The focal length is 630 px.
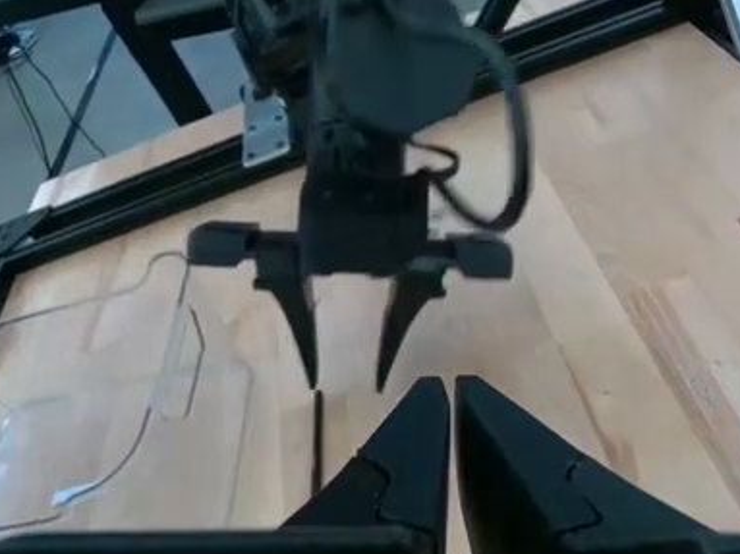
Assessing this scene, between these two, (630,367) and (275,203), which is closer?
(630,367)

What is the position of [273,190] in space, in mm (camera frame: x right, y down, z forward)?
(-93, -83, 608)

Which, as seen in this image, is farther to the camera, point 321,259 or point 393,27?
point 321,259

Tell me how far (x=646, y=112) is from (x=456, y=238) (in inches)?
10.21

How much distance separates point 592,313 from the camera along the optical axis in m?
0.393

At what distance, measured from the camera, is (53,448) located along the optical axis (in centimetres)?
47.7

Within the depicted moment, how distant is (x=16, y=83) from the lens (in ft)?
12.209

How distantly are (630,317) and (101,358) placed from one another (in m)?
0.416

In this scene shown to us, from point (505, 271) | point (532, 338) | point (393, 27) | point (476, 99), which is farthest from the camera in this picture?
point (476, 99)

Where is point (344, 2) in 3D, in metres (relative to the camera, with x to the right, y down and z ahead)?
(-0.010, -0.108, 0.247)

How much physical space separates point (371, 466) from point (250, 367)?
40.4 centimetres

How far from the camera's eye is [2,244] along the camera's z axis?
67.6 centimetres

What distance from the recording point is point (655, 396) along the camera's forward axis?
34.1 centimetres

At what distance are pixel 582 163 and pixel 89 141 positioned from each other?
281.6cm

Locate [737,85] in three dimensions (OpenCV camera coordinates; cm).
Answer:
(29.2, -15.2, 48.9)

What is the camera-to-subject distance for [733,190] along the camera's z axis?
0.421 meters

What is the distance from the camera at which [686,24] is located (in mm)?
566

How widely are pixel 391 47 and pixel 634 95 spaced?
35.3cm

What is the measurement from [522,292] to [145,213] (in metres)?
0.403

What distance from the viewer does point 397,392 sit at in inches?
15.89

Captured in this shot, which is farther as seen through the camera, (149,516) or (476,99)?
(476,99)

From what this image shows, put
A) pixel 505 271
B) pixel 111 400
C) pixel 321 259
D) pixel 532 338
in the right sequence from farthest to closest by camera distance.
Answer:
pixel 111 400, pixel 532 338, pixel 505 271, pixel 321 259

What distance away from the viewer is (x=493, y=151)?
537 mm
